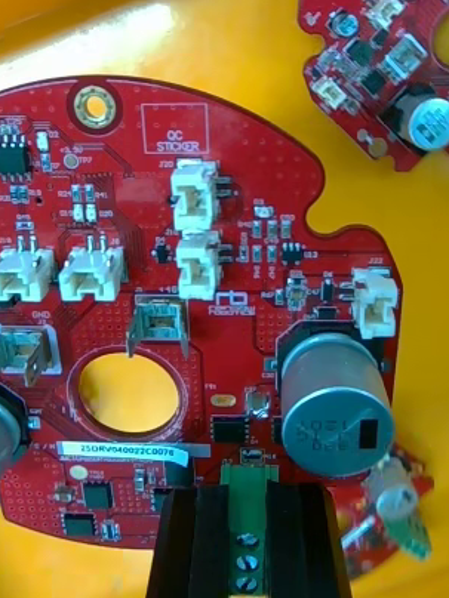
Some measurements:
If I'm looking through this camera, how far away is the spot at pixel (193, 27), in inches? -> 6.8
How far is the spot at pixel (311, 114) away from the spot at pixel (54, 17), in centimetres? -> 8.7
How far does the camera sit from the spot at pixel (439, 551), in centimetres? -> 25.8
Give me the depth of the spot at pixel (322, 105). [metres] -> 0.174
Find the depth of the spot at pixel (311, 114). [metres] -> 0.184
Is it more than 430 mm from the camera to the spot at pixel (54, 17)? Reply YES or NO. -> NO.
